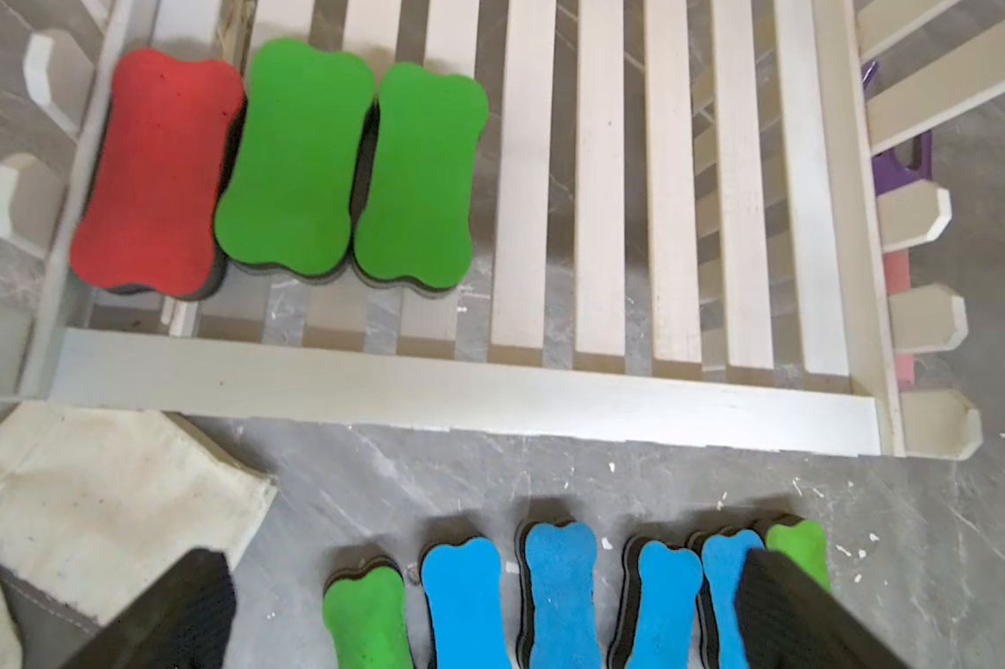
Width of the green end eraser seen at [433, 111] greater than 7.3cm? no
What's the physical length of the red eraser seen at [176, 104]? Somewhere around 6.6cm.
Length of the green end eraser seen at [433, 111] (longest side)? Looks like 6.8cm.
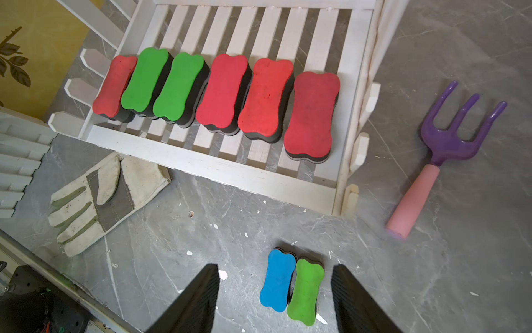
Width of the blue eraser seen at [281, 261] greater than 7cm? no
